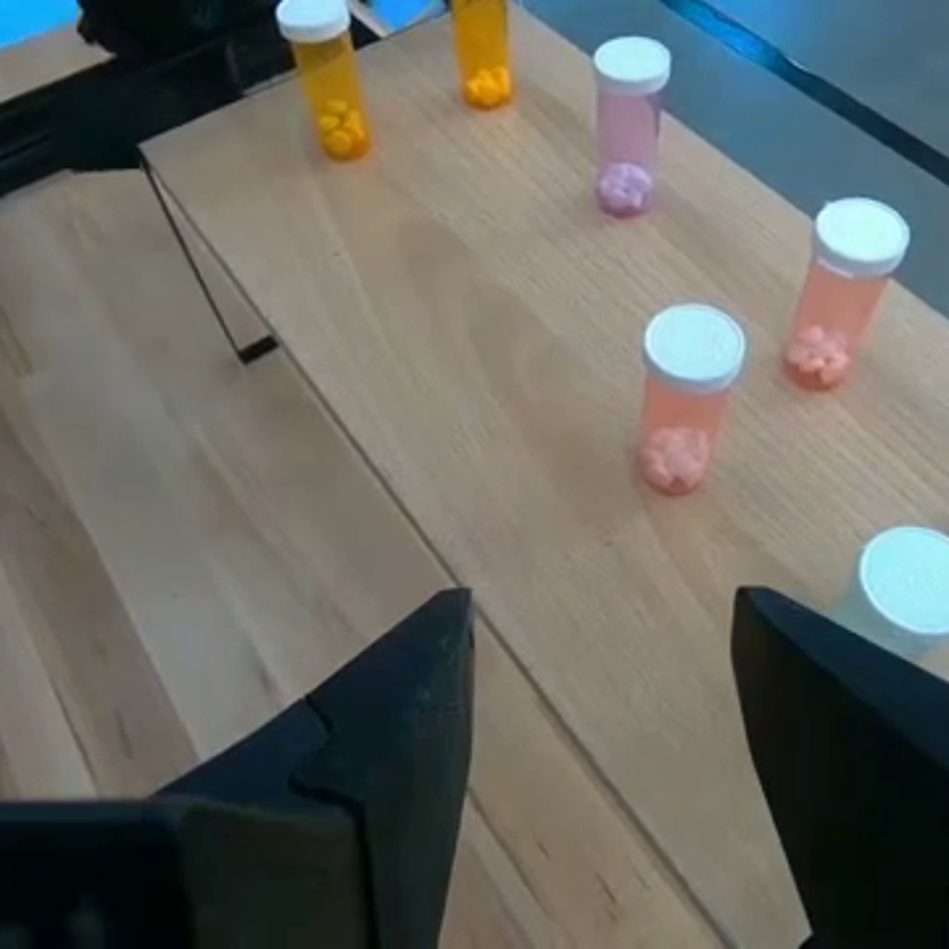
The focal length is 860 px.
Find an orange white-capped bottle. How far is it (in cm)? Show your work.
Pixel: (691, 341)
Opposite edges: (644, 397), (725, 401)
Size in the image = √((725 − 644)² + (401 − 397)²) = 81 px
Actual size ≈ 2.2 cm
Distance from the camera = focal length × actual size / size in the image = 860 × 2.2 / 81 = 23.4 cm
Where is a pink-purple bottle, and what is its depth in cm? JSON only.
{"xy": [633, 61], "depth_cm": 29.3}
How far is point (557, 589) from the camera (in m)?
0.257
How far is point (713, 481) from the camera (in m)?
0.275
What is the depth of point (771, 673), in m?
0.092
